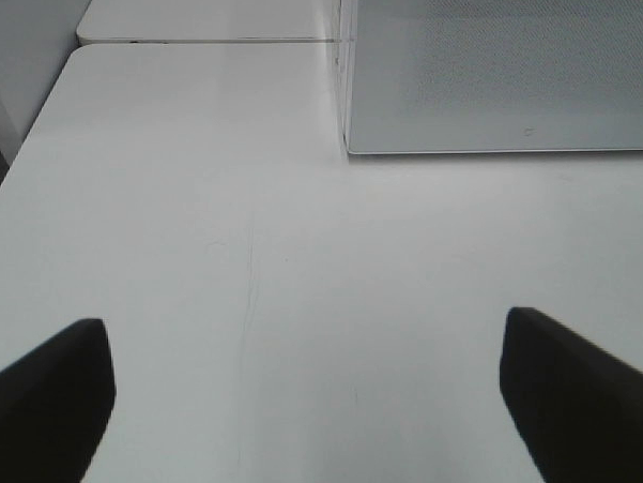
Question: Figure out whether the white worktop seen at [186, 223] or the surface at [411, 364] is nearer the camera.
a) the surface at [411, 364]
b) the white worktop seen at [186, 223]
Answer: a

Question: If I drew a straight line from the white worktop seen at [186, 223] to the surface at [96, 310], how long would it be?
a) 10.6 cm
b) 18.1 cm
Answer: a

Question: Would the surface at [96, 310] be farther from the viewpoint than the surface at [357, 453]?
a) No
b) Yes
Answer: b

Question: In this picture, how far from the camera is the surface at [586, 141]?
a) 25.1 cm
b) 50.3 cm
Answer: b

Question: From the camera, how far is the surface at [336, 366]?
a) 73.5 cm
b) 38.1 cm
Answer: b

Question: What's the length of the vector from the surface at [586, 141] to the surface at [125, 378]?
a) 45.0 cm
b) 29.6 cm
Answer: a

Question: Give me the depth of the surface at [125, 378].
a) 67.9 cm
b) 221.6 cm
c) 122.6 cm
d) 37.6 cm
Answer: d

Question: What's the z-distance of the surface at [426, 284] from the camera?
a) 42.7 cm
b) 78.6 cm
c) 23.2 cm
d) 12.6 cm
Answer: a

